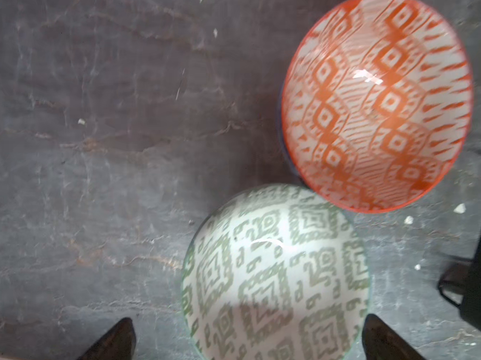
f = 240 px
Q1. If a pan meant to centre the red-orange patterned bowl at (376, 104) went the wrong way, which edge of the view would the red-orange patterned bowl at (376, 104) drift toward, right or left?
A1. right

Q2. Suppose the planner mirrors the frame horizontally. Which side, left or right, holds the red-orange patterned bowl at (376, 104)?
A2. left

